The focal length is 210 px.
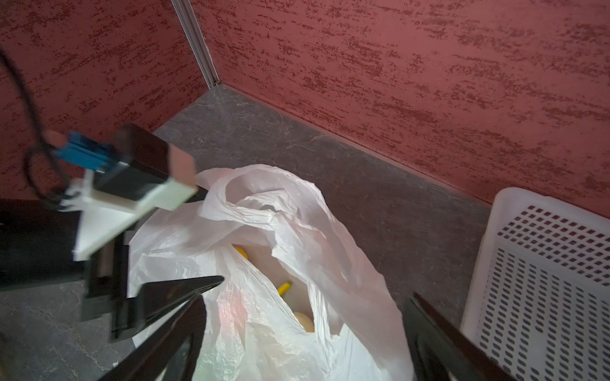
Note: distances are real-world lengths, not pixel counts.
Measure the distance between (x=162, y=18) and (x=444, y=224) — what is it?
857 mm

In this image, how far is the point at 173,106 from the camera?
2.348 ft

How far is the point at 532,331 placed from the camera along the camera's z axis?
32.7 cm

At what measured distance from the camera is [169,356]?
0.071 meters

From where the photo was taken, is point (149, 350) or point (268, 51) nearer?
point (149, 350)

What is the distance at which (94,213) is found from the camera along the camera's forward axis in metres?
0.142

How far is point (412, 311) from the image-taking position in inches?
3.46

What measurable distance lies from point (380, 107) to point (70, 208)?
19.27 inches

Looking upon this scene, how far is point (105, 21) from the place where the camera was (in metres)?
0.500

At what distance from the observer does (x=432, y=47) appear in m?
0.334

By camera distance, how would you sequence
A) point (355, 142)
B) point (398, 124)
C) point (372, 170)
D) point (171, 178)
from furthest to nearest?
point (355, 142) > point (372, 170) > point (398, 124) > point (171, 178)

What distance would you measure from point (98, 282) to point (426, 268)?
45.0 cm

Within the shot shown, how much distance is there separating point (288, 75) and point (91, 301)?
550 millimetres

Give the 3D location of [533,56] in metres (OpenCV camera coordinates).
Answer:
(0.304, -0.159, 0.278)

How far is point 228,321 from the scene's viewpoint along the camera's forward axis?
12.11 inches

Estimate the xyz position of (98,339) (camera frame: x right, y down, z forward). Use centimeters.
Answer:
(-34.8, 24.4, 36.5)

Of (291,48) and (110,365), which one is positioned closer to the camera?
(110,365)
